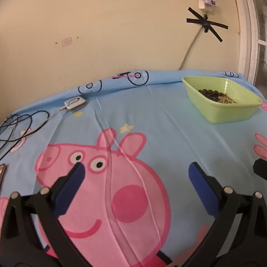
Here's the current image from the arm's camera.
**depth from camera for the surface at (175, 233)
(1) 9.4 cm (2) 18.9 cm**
1

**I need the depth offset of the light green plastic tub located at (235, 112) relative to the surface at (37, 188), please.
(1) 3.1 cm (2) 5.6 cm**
1

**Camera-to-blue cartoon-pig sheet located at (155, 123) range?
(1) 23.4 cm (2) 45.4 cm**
1

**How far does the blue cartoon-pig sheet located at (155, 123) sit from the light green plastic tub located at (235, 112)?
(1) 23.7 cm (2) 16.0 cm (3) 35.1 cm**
2

